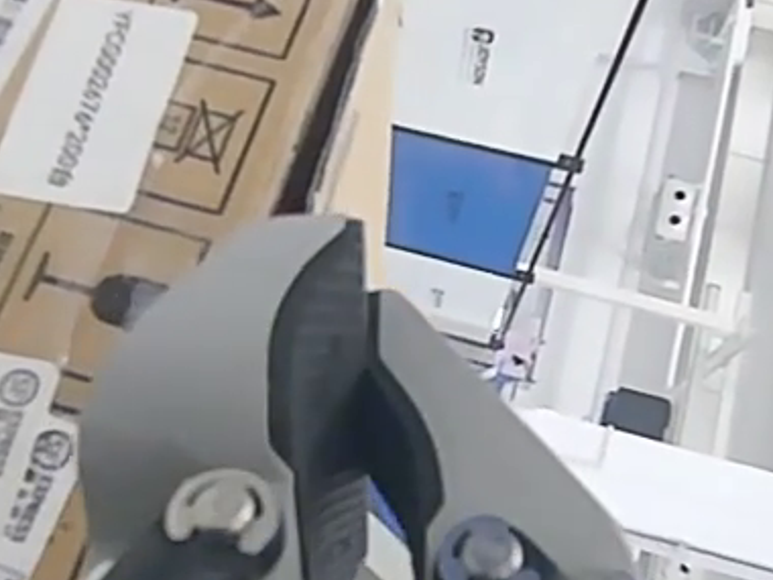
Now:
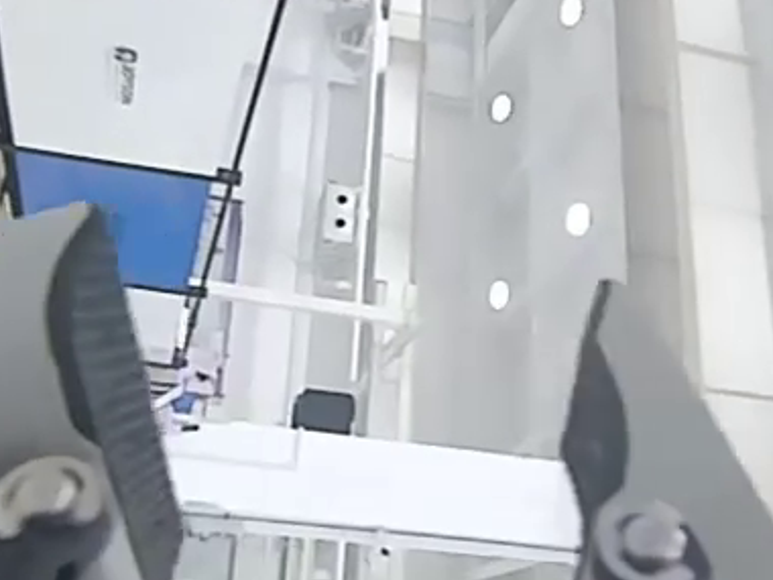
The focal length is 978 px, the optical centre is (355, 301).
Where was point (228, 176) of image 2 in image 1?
[570, 163]
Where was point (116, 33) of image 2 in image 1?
[476, 13]
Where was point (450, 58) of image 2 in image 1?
out of view
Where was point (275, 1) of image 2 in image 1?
out of view
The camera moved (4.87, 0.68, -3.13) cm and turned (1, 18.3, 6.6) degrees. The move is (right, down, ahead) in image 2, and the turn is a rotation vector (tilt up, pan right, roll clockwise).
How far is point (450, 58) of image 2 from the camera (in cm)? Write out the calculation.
Same point in image 1: out of view, so can't triangulate
Estimated depth ≈ 736.8 cm
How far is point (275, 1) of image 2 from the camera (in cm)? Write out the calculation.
Same point in image 1: out of view, so can't triangulate
Estimated depth ≈ 330.1 cm
